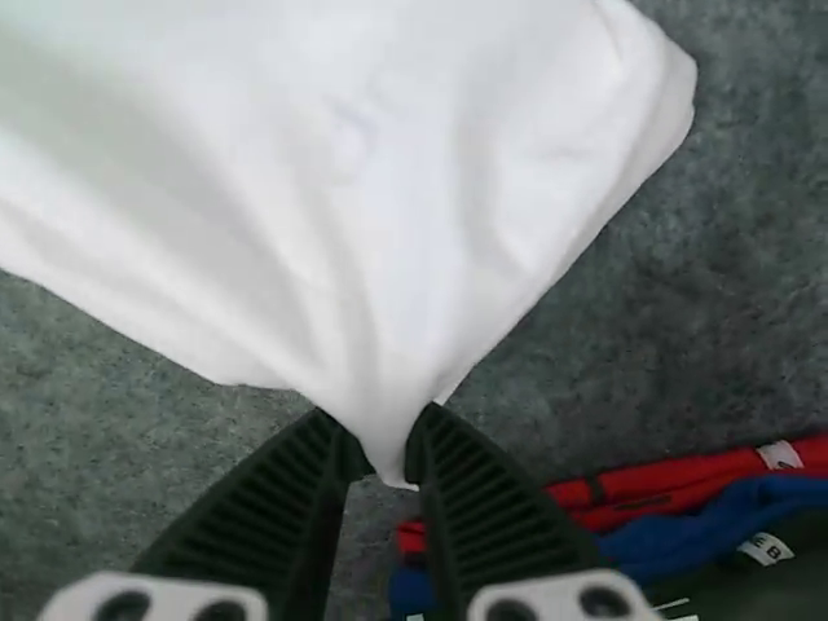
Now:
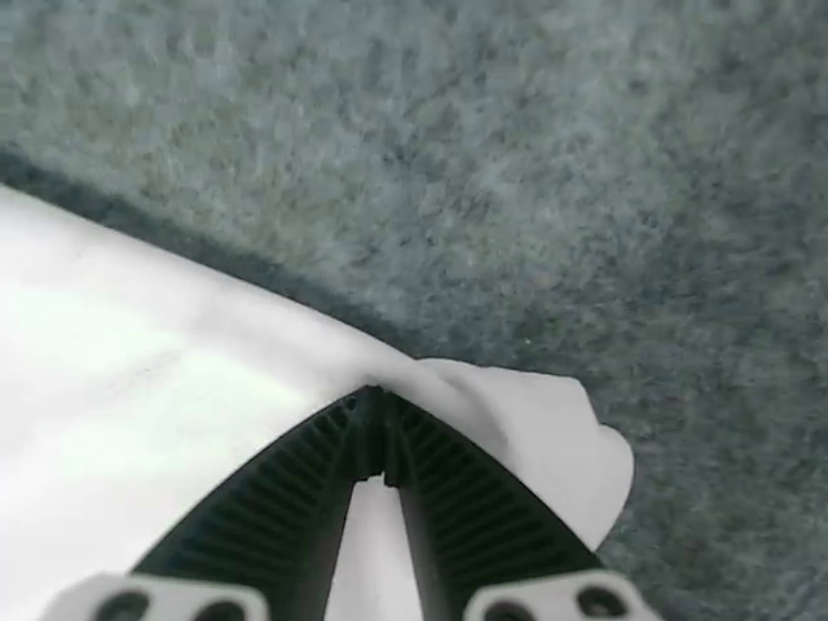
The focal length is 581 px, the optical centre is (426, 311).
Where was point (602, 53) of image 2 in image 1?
out of view
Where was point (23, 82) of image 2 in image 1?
out of view
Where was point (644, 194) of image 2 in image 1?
out of view
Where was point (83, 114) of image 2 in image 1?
out of view
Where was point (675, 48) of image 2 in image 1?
out of view
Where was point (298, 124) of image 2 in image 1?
out of view
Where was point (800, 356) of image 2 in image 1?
out of view
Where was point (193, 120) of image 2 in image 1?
out of view
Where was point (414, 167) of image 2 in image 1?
out of view
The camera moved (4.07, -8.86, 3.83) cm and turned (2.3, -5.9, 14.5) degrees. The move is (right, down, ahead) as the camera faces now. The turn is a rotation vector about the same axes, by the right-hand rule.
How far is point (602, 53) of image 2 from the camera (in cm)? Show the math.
Match in image 1: out of view, so can't triangulate
Depth by eye ≈ 9.7 cm
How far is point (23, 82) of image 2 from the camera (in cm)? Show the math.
Match in image 1: out of view, so can't triangulate
Depth by eye ≈ 9.2 cm
